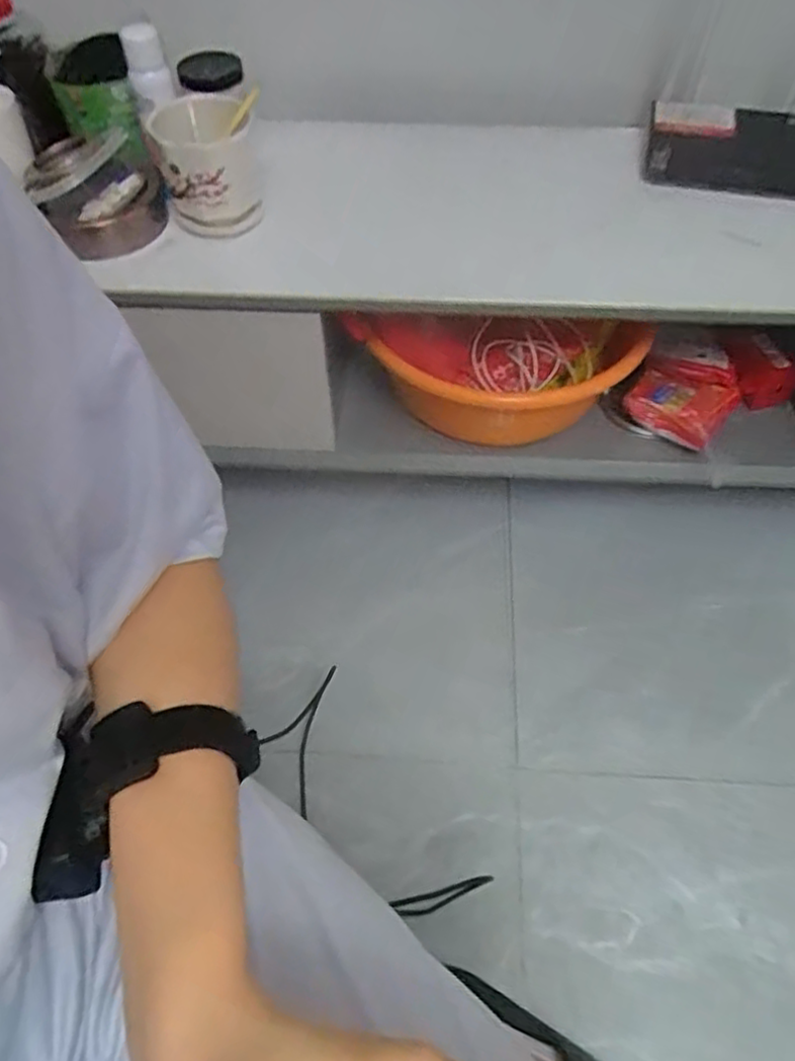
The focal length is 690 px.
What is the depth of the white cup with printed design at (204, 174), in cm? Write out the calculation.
Edges: (203, 95), (203, 236)
Physical size: about 14.7 cm
Size in the image = 236 - 95 = 141 px
Depth = focal length * physical size / size in the image = 690 * 14.7 / 141 = 71.9 cm
